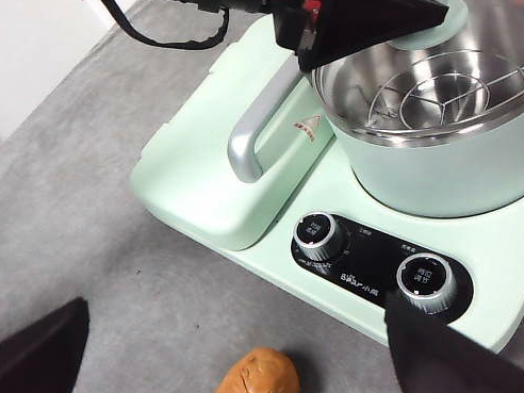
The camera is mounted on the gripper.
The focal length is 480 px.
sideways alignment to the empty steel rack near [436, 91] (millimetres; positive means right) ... 138
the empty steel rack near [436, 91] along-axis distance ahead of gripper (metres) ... 0.234
